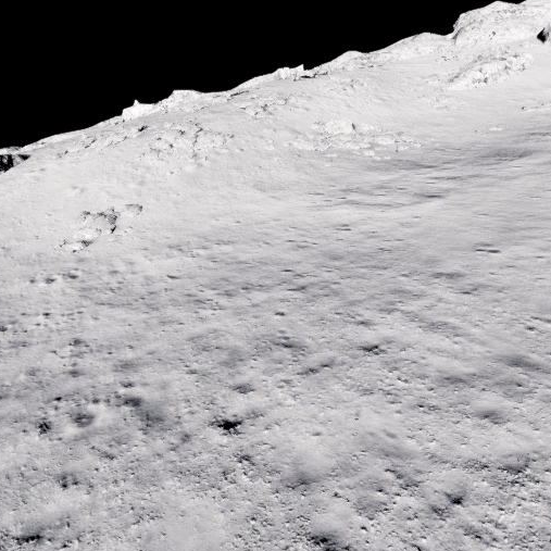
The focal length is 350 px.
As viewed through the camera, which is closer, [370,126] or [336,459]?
[336,459]

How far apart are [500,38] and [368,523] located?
64.2 metres

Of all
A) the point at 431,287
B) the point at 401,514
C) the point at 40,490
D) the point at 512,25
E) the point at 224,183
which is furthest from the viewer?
the point at 512,25

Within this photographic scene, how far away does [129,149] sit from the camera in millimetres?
32637

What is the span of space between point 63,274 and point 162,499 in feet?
49.9

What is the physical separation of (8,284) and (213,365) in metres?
14.7

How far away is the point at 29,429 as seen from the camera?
9.72 m

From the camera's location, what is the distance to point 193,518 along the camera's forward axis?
21.9 feet

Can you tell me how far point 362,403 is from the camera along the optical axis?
8.11m

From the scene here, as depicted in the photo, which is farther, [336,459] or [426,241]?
[426,241]

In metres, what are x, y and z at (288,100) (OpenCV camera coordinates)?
(1.50, -19.16, 37.20)

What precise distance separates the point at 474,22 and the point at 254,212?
5756cm

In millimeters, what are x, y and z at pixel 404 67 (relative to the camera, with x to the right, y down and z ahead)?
(17755, -28449, 45388)

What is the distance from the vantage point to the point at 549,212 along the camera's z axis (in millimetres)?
14416

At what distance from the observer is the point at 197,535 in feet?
21.1

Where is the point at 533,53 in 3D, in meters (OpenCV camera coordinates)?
(33.32, -28.68, 41.70)

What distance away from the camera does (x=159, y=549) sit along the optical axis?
6.37 meters

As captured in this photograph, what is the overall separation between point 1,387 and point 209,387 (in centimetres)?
720

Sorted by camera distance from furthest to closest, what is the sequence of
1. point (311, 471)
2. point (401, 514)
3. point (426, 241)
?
1. point (426, 241)
2. point (311, 471)
3. point (401, 514)

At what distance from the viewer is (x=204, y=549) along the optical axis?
620cm

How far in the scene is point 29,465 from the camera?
8636mm

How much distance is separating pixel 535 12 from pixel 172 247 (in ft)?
218

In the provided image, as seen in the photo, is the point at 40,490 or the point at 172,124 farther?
the point at 172,124
